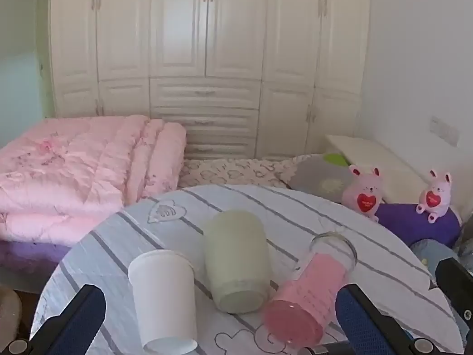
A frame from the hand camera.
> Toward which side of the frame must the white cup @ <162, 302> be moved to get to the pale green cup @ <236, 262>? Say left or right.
Right.
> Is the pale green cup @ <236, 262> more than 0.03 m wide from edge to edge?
Yes.
